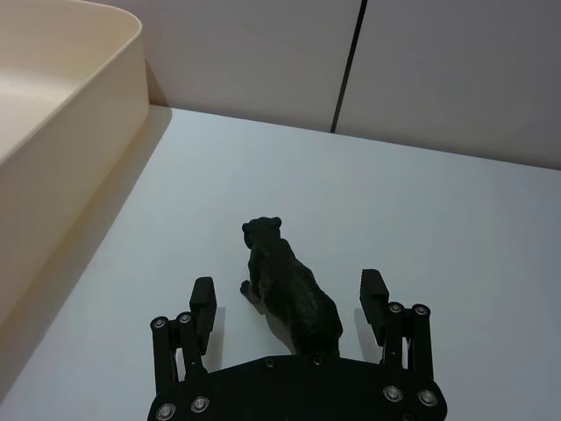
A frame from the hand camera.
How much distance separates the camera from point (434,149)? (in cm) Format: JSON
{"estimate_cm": 35.2}

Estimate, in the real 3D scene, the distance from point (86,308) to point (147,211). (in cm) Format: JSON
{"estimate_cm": 7.4}

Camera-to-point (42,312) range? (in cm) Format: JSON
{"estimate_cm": 18.4}

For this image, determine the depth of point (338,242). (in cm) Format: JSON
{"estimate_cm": 24.8}

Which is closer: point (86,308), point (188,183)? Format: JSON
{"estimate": "point (86,308)"}

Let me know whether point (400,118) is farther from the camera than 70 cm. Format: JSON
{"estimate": false}

